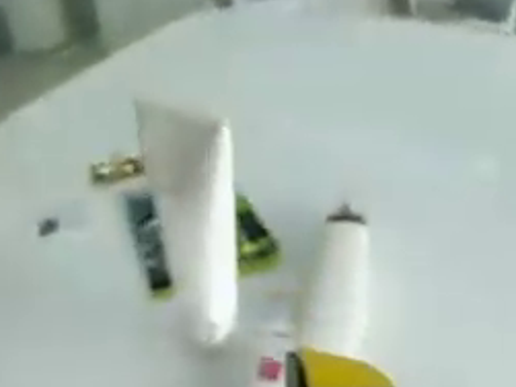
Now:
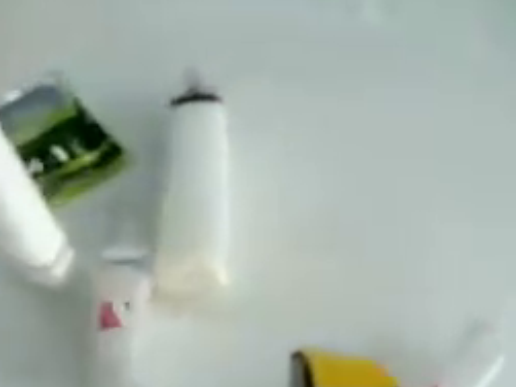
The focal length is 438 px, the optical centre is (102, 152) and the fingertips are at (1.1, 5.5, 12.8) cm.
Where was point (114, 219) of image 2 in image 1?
[269, 301]
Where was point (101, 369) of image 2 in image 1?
out of view
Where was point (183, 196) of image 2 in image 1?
[329, 295]
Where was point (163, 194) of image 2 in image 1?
[312, 290]
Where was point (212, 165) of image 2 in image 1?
[355, 275]
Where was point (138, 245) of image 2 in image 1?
[290, 325]
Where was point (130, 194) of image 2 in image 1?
[284, 284]
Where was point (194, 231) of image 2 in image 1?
[338, 321]
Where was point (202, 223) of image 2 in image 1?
[345, 316]
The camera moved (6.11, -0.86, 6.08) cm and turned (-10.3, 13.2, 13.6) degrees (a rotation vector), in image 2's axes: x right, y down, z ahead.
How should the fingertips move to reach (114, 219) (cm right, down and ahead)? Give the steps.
In image 1: (269, 301)
Lens distortion: too large to triangulate
Depth ≈ 27.9 cm
Right of the camera = (x - centre x) * depth / focal length = (114 - 102) * 27.9 / 438 = 0.8 cm
Down from the camera = (y - centre y) * depth / focal length = (219 - 152) * 27.9 / 438 = 4.3 cm
From the fingertips = (right, down, depth) - fingertips = (0.8, 4.3, 27.9) - (1.1, 5.5, 12.8) = (-0.3, -1.2, 15.1) cm
Between the fingers? no
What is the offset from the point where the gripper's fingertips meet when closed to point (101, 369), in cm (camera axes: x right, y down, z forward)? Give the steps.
In image 1: out of view, so can't triangulate
Depth ≈ 18.6 cm
Right of the camera ≈ 0.0 cm
Down from the camera ≈ 10.1 cm
From the fingertips = (right, down, depth) - fingertips = (0.0, 10.1, 18.6) - (1.1, 5.5, 12.8) = (-1.1, 4.6, 5.8) cm
Between the fingers? no
